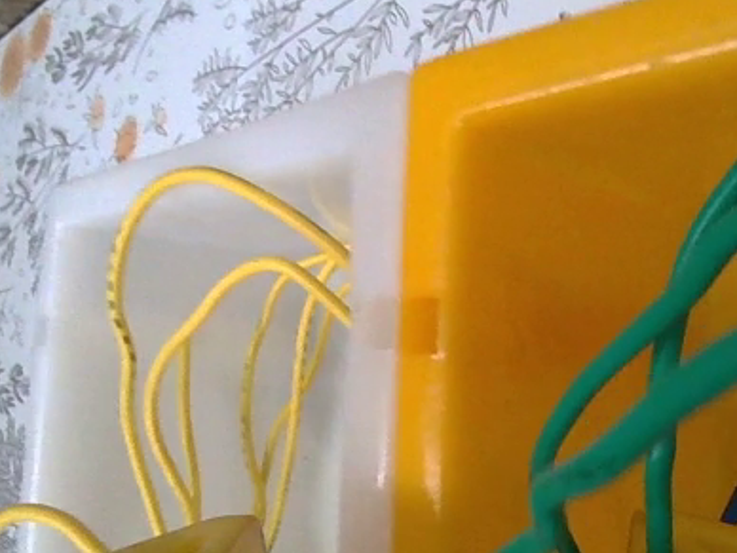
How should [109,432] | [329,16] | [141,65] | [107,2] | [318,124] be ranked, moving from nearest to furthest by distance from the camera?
[318,124] < [109,432] < [329,16] < [141,65] < [107,2]

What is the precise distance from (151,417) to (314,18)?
141 millimetres

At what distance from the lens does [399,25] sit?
21.8 cm

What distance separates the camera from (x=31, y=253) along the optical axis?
408 mm

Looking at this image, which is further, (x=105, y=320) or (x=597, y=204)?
(x=105, y=320)

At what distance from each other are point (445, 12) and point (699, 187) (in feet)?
0.401

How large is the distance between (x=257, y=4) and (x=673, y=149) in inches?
8.56

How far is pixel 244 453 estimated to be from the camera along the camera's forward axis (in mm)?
213

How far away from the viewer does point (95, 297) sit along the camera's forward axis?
0.183m

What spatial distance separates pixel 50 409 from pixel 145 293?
3.4 cm

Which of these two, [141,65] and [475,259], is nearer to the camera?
[475,259]

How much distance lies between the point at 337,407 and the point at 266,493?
0.031 metres

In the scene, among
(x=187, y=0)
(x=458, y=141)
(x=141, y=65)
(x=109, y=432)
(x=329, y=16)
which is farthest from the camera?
(x=141, y=65)

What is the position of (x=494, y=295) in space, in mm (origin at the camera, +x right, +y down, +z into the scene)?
(17, 2, 97)

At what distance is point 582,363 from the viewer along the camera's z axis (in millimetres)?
110

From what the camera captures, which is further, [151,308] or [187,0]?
[187,0]

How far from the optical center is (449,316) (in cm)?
9.2

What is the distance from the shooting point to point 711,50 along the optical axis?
0.230 ft

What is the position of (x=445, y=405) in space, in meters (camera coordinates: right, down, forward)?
(0.010, 0.016, 0.091)

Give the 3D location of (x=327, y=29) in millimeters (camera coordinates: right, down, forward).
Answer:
(-13, -80, 243)

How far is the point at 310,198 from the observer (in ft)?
0.396

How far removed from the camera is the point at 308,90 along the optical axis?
0.246 metres

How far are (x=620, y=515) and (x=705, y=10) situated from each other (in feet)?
0.272
